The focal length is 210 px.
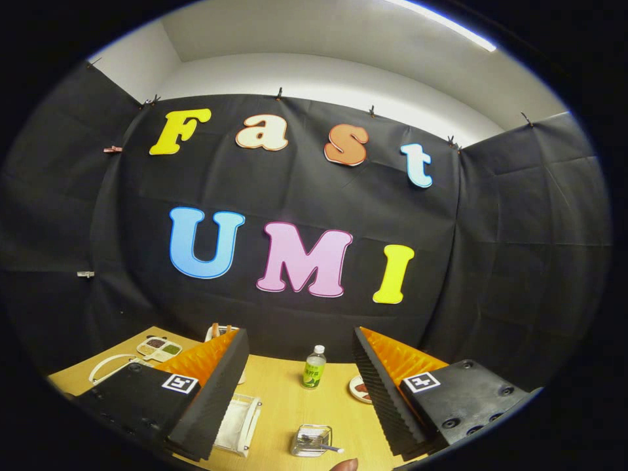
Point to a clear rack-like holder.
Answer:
(237,424)

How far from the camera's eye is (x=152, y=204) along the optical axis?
718 millimetres

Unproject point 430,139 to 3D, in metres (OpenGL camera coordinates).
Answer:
(0.636, 0.604, -0.930)

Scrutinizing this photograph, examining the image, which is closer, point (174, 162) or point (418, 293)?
point (174, 162)

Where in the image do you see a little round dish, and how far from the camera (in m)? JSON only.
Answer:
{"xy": [359, 388], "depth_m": 0.515}

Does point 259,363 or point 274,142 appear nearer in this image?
point 259,363

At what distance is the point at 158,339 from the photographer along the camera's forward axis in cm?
56.6

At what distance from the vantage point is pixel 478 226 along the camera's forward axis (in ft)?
2.69

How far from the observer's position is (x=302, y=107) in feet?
2.73

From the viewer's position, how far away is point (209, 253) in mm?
753

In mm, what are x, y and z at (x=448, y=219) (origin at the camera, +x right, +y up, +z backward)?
(665, 99, -914)

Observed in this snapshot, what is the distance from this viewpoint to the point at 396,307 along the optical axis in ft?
2.79

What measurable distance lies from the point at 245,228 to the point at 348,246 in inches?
15.84

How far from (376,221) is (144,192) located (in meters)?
1.02

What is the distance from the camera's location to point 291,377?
57.8 cm

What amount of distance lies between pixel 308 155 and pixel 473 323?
1142mm

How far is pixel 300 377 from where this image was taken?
58.5cm

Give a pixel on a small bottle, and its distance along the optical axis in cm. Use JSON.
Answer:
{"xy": [314, 367], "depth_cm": 50.6}

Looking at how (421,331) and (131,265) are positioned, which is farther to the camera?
(421,331)

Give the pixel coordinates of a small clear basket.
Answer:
[311,439]

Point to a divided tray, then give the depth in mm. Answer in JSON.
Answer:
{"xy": [159, 348], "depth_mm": 511}

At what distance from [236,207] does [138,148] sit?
689 millimetres
